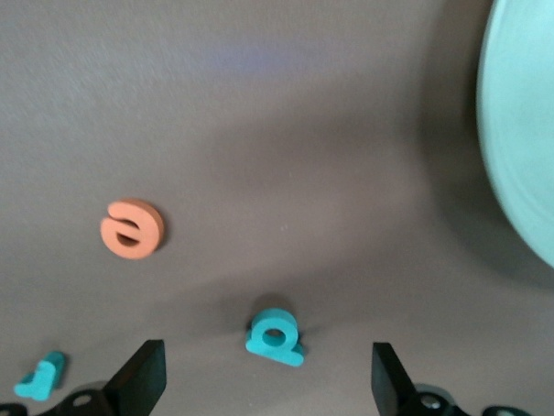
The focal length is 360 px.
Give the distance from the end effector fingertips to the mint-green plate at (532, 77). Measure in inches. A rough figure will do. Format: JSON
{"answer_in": 6}

